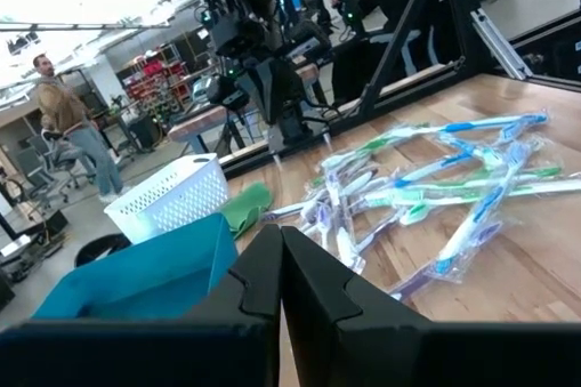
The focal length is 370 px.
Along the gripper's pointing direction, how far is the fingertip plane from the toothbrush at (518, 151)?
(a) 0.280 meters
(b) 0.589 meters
a
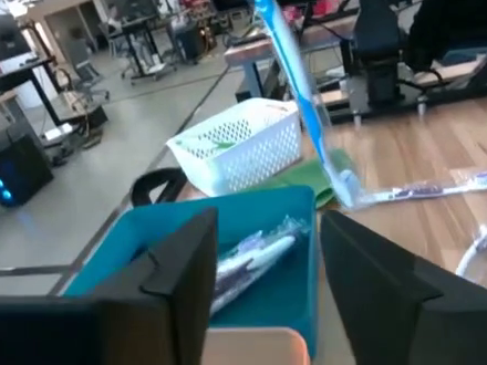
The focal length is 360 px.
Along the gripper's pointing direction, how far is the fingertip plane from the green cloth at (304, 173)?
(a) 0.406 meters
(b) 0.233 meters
a
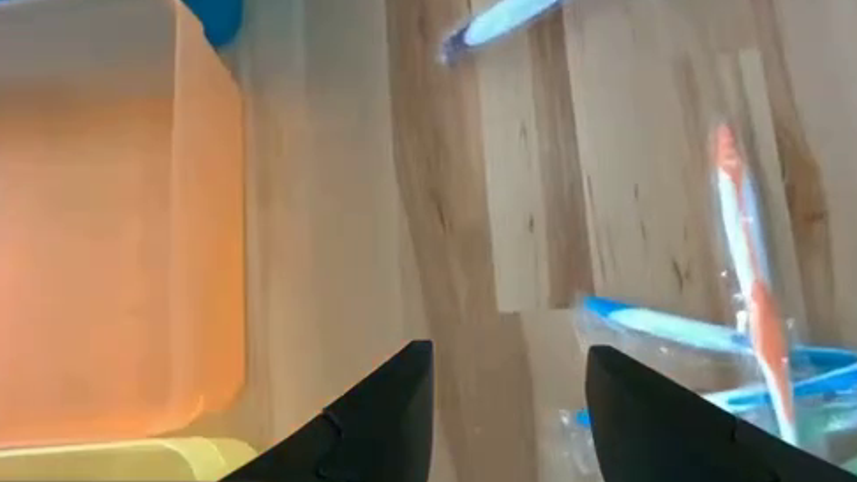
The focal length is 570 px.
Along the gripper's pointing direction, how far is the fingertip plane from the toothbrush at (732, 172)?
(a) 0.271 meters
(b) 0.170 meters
b
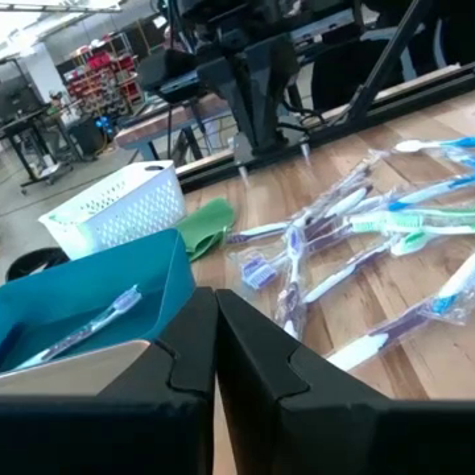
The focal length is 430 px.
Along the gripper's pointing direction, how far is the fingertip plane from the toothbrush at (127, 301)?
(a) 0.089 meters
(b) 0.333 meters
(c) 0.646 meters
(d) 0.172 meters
b
